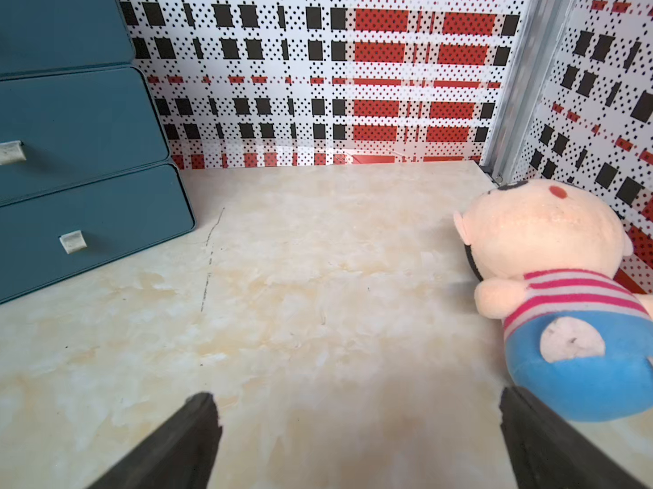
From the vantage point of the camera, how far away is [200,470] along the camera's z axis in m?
0.090

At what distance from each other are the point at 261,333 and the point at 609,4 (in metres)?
0.460

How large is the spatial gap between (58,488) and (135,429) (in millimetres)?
38

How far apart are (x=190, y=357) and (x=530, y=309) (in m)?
0.241

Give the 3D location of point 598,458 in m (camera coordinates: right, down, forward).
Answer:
(0.060, 0.044, 0.060)

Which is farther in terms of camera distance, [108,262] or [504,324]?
[108,262]

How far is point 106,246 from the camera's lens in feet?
1.000

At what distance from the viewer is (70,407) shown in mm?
214

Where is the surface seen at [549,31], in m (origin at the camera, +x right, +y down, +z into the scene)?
(0.274, -0.244, 0.341)

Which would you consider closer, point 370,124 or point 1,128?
point 1,128

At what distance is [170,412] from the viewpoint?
20.8 cm

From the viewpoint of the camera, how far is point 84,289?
0.962 feet

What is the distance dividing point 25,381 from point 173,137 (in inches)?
13.38

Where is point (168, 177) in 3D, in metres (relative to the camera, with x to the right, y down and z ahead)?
(-0.148, -0.060, 0.303)

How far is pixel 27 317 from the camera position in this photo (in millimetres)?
273

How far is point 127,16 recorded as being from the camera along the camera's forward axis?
0.381 meters

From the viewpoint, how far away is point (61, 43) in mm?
222

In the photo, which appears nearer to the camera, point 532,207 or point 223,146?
point 532,207

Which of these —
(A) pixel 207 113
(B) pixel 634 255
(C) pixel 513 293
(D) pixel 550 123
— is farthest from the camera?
(A) pixel 207 113

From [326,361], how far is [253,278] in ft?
0.359

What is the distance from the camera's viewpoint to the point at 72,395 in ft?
0.723

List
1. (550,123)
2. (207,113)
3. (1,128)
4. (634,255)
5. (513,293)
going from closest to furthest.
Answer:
(513,293) < (1,128) < (634,255) < (550,123) < (207,113)

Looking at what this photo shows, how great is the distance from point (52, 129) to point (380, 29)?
35.5 cm
